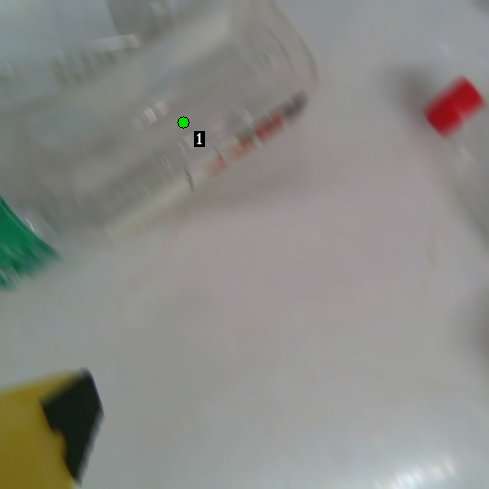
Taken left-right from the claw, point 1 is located 4.7 centimeters to the left.
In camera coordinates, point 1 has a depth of 17.4 centimeters.
